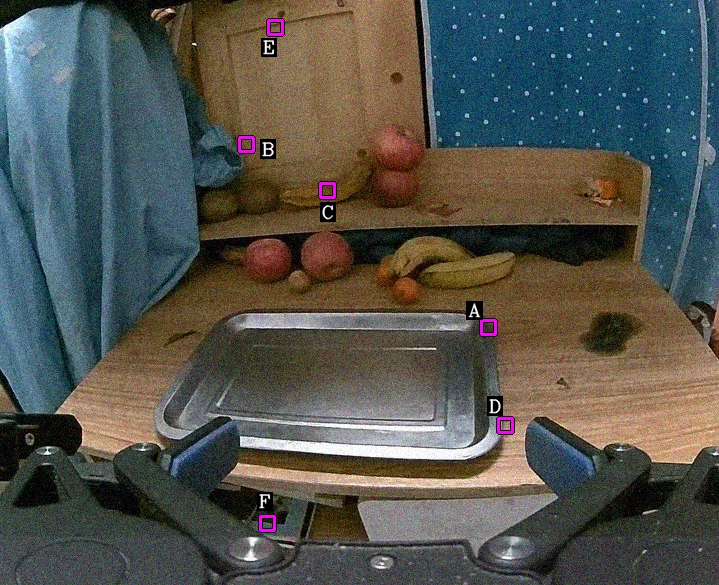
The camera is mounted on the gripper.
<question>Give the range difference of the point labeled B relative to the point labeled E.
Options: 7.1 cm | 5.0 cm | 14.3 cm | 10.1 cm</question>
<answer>10.1 cm</answer>
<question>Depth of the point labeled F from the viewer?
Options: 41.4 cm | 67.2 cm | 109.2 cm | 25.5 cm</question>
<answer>41.4 cm</answer>
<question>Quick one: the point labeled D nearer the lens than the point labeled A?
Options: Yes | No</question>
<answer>Yes</answer>
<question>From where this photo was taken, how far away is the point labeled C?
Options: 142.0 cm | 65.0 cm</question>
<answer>65.0 cm</answer>
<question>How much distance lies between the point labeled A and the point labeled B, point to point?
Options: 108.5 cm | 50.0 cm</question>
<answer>50.0 cm</answer>
